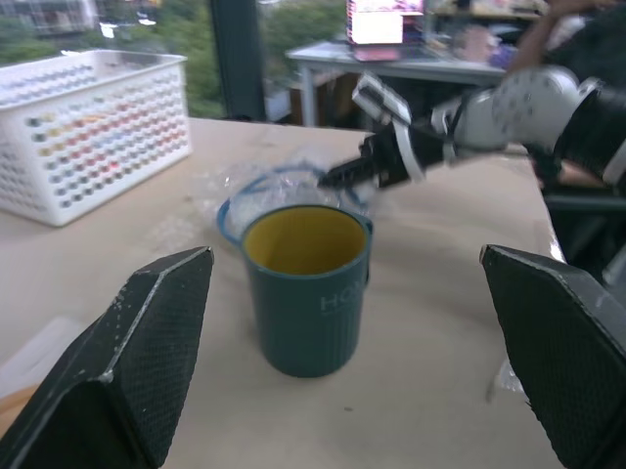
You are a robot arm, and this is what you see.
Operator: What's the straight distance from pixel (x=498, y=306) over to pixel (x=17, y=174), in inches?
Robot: 19.3 in.
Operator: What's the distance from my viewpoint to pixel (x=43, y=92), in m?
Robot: 0.515 m.
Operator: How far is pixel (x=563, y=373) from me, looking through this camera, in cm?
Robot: 6.9 cm.
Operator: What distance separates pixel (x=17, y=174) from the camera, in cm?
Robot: 40.8 cm.
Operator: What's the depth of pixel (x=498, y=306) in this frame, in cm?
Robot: 9.0 cm.
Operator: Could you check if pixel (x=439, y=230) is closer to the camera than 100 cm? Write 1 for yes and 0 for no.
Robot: 1
